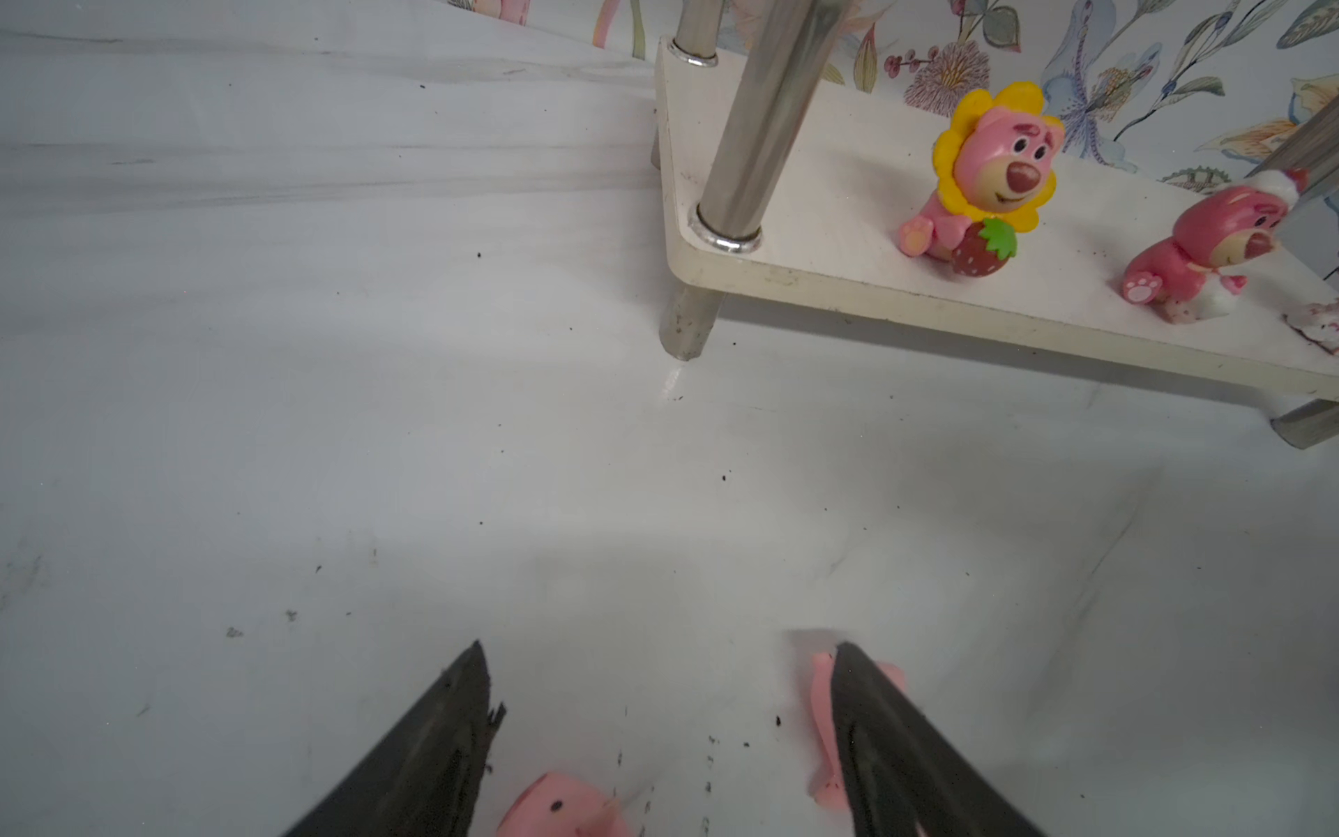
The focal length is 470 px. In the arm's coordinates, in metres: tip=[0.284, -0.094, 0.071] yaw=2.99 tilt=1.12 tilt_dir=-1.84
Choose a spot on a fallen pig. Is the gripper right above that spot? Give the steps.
Fallen pig: at (562, 808)
Going straight down, the gripper lands at: (606, 715)
Gap right in the image ≈ -0.011 m
Gap up in the image ≈ -0.020 m
Image right, in the arm's axes = (cos(yaw), sin(yaw)) = (cos(2.99), sin(2.99)) = (-0.989, 0.151)
Image up, in the arm's axes = (-sin(yaw), cos(yaw)) = (-0.151, -0.989)
Move = gap right × image right + gap up × image up = -0.011 × (-0.989, 0.151) + (-0.020) × (-0.151, -0.989) = (0.014, 0.018) m
New position = tip + move = (0.284, -0.094) + (0.014, 0.018) = (0.298, -0.076) m
Distance to move = √(0.014² + 0.018²) = 0.023 m
Lined up (within 0.02 m)? 0.023 ≥ 0.02, so no
